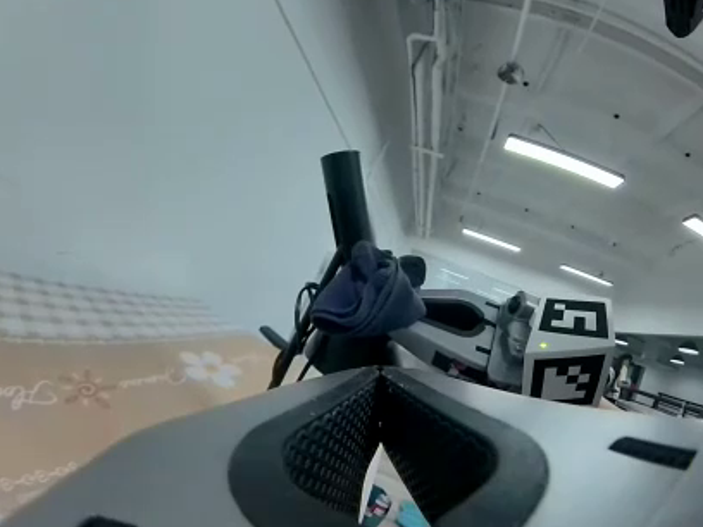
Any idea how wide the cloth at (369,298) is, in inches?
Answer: 2.9 inches
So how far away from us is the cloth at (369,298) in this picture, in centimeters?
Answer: 21.3 centimeters
